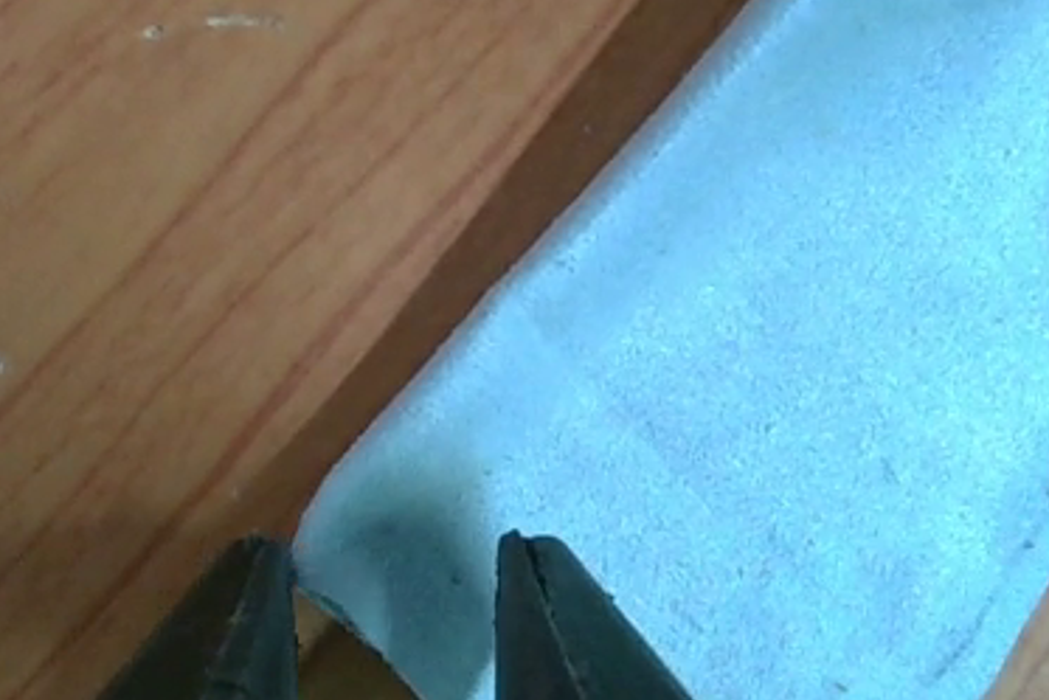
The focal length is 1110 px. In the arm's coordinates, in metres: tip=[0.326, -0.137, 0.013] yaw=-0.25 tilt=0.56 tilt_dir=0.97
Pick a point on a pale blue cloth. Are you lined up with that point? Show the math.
Pale blue cloth: at (828, 372)
Where the gripper would land: (390, 605)
Gap right in the picture: about 0.045 m
Gap up in the picture: about 0.019 m
Picture right, in the arm's axes = (cos(yaw), sin(yaw)) = (cos(-0.25), sin(-0.25)) = (0.969, -0.247)
Picture up, in the arm's axes = (-sin(yaw), cos(yaw)) = (0.247, 0.969)
Move = gap right * picture right + gap up * picture up = 0.045 * (0.969, -0.247) + 0.019 * (0.247, 0.969) = (0.048, 0.007) m
Target = tip + move = (0.326, -0.137) + (0.048, 0.007) = (0.374, -0.130) m
Distance to move = sqrt(0.048^2 + 0.007^2) = 0.049 m
Lined up (within 0.02 m)? 0.049 >= 0.02, so no
